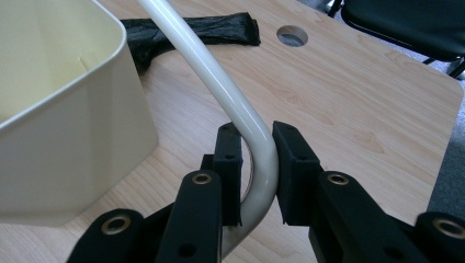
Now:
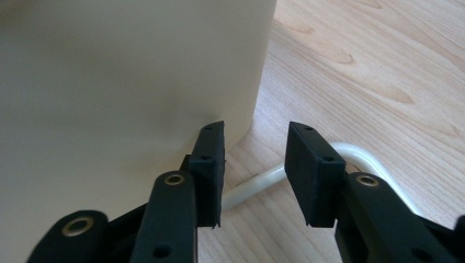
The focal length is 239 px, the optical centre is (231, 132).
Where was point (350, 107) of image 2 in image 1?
[210, 119]
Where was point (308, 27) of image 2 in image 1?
[187, 73]
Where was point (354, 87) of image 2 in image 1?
[213, 107]
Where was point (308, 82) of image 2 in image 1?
[186, 107]
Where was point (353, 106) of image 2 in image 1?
[212, 119]
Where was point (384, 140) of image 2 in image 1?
hidden
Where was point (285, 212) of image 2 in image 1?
[169, 182]
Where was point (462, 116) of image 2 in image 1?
[270, 119]
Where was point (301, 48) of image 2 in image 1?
[182, 87]
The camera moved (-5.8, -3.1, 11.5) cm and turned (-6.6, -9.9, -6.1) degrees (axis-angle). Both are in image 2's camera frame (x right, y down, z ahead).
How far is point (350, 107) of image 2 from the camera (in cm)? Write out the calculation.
Same point in image 1: (210, 119)
Lens distortion: small
With the camera's turn undone = (210, 119) rotated by (6.6, 9.9, 6.1) degrees = (254, 91)
Shift in x = 254 - 350 = -96 px
Pixels from centre = 254 - 231 = 23 px
Depth = (focal length * move right - pixels from centre * move ahead) / shift = (239 * (-5.8) - 23 * 11.5) / (-96) = (-1386.2 - 264.5) / (-96) = -1650.7 / (-96) = 17.2 cm
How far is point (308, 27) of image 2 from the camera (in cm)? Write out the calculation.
Same point in image 1: (187, 73)
Lens distortion: small
With the camera's turn undone = (187, 73) rotated by (6.6, 9.9, 6.1) degrees = (236, 42)
Shift in x = 236 - 308 = -72 px
Pixels from centre = 236 - 231 = 5 px
Depth = (focal length * move right - pixels from centre * move ahead) / shift = (239 * (-5.8) - 5 * 11.5) / (-72) = (-1386.2 - 57.5) / (-72) = -1443.7 / (-72) = 20.1 cm
